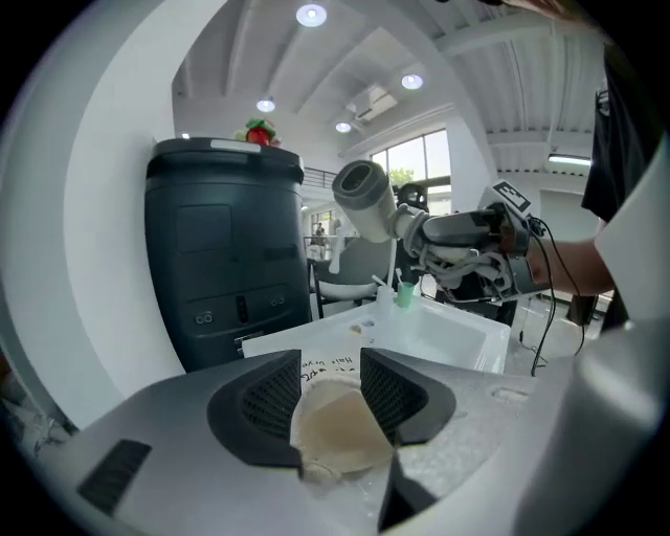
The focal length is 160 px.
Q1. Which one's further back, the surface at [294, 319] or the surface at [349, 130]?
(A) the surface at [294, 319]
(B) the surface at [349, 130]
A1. B

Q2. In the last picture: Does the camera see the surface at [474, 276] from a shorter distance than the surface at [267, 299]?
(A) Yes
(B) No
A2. A

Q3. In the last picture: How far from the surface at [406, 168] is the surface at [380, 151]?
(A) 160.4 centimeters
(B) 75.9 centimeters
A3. A

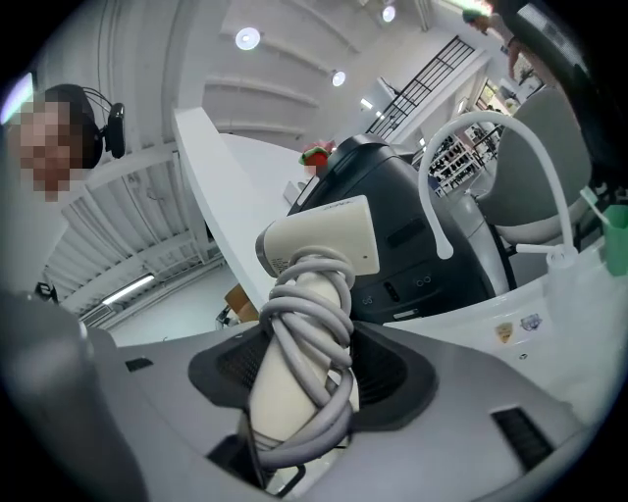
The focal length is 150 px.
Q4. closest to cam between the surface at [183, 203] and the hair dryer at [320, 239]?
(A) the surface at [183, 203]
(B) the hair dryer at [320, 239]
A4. B

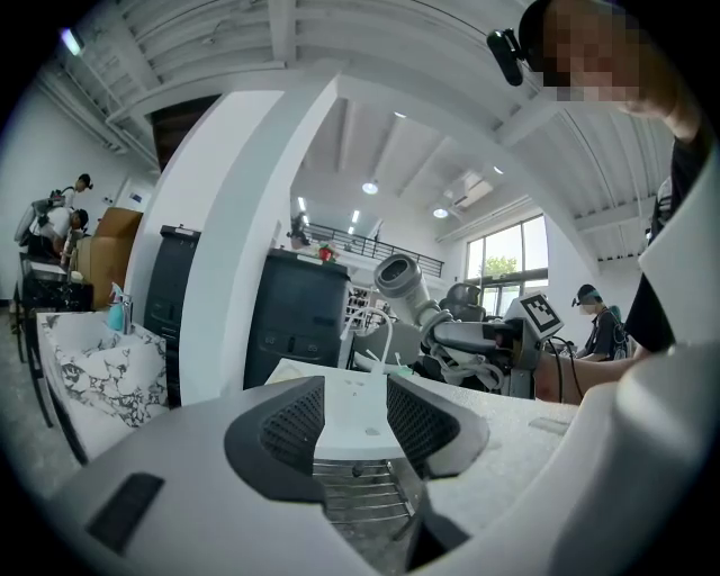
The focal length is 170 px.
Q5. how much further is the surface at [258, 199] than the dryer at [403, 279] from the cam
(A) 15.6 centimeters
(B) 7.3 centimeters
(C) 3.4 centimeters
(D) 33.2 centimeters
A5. D

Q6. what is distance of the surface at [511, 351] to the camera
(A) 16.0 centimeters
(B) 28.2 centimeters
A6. A

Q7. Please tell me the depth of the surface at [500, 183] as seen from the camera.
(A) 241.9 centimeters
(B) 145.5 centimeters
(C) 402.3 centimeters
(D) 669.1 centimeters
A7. C

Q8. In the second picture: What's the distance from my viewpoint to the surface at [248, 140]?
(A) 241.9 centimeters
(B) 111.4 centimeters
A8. A

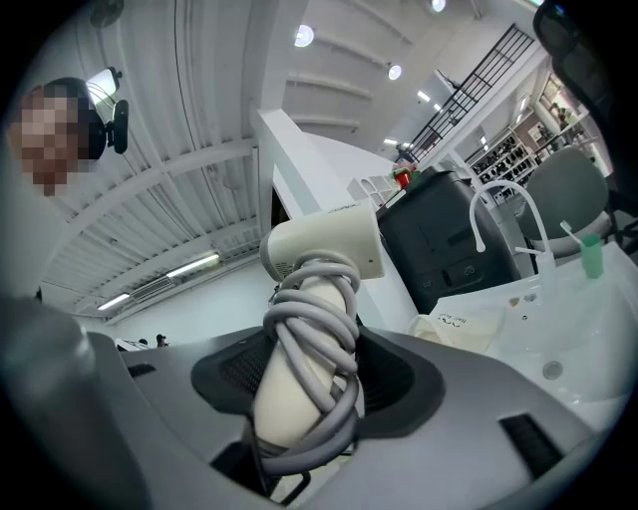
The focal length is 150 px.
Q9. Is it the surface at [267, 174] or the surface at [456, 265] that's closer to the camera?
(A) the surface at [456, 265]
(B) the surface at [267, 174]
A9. A

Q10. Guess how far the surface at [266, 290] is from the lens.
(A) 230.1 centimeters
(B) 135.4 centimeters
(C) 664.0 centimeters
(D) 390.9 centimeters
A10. D

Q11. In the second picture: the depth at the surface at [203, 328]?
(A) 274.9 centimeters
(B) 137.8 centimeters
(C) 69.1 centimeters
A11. A

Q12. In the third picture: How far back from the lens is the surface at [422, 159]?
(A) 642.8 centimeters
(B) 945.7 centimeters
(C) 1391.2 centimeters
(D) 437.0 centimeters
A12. D

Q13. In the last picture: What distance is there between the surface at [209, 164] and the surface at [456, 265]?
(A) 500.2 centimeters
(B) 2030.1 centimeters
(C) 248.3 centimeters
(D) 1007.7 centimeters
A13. C

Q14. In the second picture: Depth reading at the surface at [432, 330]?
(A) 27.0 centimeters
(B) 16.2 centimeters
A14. A

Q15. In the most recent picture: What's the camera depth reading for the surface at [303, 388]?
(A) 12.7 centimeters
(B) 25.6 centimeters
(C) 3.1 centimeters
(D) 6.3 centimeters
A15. D

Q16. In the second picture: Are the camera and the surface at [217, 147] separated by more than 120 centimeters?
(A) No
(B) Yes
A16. A

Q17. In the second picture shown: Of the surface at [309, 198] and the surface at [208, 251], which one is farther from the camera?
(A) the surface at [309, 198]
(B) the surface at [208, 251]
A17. B

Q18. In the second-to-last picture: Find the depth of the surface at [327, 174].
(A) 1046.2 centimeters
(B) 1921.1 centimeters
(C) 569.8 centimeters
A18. C

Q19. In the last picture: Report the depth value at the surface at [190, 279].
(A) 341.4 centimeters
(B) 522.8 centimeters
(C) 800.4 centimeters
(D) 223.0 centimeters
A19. A

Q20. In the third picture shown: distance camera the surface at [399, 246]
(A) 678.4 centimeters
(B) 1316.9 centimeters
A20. A

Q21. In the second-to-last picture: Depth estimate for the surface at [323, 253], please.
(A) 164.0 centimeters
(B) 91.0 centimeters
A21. B

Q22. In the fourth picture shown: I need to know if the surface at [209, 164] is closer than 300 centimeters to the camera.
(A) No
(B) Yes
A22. B

